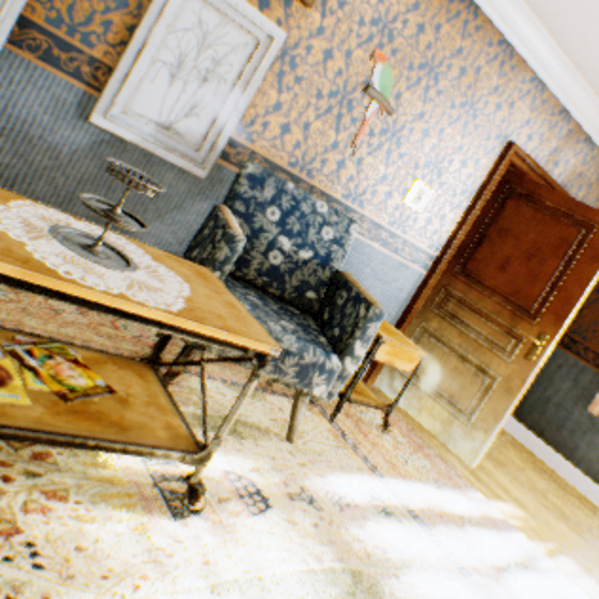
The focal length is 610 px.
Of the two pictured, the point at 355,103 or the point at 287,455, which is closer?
the point at 287,455

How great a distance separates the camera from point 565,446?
6228 mm

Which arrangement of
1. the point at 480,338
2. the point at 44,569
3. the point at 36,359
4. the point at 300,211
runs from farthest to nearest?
the point at 480,338
the point at 300,211
the point at 36,359
the point at 44,569

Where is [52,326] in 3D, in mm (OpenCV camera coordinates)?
(-1201, 122, 3103)

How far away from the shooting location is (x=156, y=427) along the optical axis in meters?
2.28

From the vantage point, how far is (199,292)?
2.28m

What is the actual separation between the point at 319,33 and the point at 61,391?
2.67 metres

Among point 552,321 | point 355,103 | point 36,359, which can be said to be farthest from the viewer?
point 552,321

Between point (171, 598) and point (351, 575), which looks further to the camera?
point (351, 575)

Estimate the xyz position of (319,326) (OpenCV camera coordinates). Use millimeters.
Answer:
(133, 152, 3634)

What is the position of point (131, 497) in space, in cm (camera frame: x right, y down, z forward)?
(-58, 69, 224)

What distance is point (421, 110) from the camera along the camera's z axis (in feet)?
14.3

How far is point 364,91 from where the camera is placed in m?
4.01

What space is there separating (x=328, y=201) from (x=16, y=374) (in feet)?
8.77

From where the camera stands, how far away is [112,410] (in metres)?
2.23

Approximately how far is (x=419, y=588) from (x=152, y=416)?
1.39m

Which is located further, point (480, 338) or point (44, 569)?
point (480, 338)

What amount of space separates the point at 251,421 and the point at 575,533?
2.99 meters

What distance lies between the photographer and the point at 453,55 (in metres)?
4.26

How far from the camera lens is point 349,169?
14.0 ft

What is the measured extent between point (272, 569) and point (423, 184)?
325 cm

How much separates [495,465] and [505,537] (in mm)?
1527

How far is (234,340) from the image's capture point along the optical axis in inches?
81.1
